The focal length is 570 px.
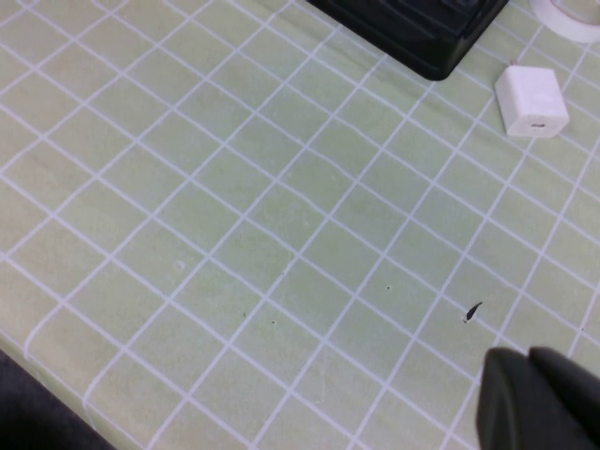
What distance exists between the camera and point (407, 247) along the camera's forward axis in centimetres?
42.8

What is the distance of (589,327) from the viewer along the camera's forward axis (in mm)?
428

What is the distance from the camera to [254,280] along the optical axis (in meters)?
0.393

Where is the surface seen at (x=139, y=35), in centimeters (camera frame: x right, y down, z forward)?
(-13.0, -16.5, 46.8)

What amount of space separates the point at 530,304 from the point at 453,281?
0.060m

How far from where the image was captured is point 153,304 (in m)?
0.373

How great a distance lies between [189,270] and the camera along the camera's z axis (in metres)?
0.387

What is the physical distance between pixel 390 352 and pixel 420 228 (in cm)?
10.4

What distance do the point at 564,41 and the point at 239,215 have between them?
38.8 centimetres

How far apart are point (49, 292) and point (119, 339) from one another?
55 millimetres

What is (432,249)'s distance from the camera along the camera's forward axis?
0.431 meters

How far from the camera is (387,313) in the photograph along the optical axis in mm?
401

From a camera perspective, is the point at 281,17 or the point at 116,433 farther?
the point at 281,17

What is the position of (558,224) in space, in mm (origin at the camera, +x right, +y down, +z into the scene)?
(211, -10, 465)

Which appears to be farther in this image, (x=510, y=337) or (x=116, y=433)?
(x=510, y=337)

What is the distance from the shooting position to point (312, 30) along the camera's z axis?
0.509 meters

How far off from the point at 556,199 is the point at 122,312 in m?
0.354

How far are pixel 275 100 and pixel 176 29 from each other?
104mm

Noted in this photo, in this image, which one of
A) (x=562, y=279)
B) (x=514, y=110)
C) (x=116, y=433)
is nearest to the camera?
(x=116, y=433)

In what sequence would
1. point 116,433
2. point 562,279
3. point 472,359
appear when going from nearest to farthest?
point 116,433 < point 472,359 < point 562,279

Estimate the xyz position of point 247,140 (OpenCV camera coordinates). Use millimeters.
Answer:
(-40, -76, 444)

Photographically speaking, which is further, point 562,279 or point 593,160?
point 593,160

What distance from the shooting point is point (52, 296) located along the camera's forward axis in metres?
0.363
